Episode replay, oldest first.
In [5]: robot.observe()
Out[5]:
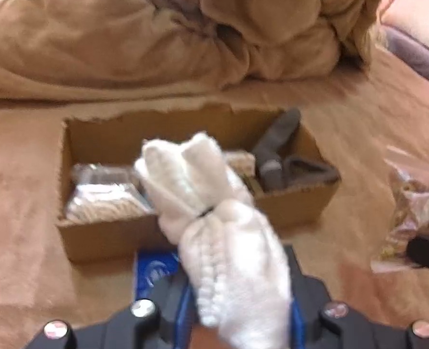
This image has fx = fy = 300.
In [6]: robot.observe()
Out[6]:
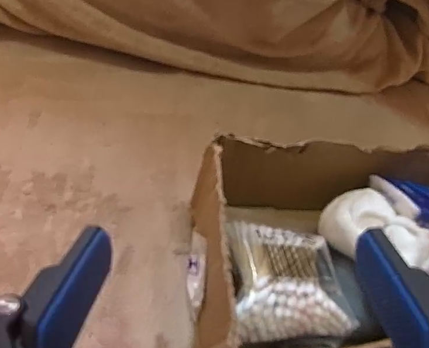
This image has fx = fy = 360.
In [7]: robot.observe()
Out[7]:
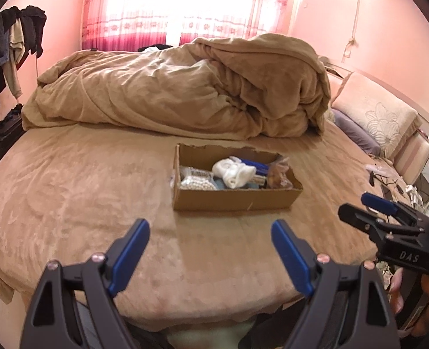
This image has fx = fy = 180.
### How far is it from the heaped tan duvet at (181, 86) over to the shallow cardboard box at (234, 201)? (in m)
0.341 m

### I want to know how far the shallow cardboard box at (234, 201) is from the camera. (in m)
0.311 m

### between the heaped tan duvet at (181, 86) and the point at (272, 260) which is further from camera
The heaped tan duvet at (181, 86)

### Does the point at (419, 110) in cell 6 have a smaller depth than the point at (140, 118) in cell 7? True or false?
True

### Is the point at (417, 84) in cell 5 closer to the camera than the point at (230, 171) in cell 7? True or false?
False

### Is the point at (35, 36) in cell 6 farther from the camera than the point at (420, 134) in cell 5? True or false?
False

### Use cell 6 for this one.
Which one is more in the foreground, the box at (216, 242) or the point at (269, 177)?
The box at (216, 242)

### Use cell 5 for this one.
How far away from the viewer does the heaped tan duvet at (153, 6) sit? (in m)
0.392 m

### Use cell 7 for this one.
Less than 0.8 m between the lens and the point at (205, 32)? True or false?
False

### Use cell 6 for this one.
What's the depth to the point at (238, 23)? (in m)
0.315 m

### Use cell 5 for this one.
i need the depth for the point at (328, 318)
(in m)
0.072 m

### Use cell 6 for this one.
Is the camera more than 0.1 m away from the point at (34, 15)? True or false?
True

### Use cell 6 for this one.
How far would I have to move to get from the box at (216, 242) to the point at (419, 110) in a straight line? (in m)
0.348 m

